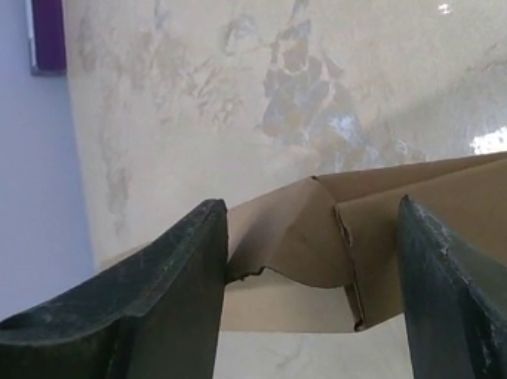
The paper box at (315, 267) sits 1.4 centimeters from the gripper's fingertips.
